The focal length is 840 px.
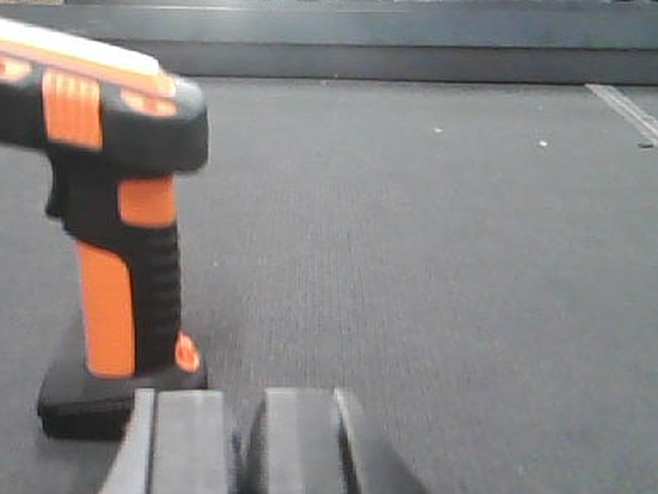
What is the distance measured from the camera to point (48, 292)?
50.3cm

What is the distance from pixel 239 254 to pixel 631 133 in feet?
1.44

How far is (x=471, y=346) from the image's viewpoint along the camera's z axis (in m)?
0.47

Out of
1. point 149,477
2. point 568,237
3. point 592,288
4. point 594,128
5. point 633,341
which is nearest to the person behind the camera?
point 149,477

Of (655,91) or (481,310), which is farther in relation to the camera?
(655,91)

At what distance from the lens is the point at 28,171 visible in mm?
680

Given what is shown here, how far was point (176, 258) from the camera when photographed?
369 mm

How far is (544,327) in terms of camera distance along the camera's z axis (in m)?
0.49

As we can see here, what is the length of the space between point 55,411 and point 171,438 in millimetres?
287

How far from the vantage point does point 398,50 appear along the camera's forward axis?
949mm

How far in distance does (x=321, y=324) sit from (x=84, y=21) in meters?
0.61

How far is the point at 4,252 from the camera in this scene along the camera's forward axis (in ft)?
1.79

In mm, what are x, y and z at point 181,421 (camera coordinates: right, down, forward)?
(-19, 23, 108)

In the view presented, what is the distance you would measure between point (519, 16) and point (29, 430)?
28.63 inches

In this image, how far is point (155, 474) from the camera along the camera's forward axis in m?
0.10

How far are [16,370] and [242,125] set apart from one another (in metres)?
0.43

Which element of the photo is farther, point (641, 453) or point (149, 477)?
point (641, 453)

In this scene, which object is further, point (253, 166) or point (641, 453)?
point (253, 166)

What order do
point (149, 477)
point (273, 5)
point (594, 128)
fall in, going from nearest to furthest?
point (149, 477), point (594, 128), point (273, 5)

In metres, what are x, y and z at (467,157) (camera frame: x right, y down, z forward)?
(0.119, -0.078, 0.744)

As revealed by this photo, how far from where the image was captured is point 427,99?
905 mm

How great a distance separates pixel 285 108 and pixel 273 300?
0.40 metres

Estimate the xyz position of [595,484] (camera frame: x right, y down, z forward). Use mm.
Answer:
(111, 100, 374)
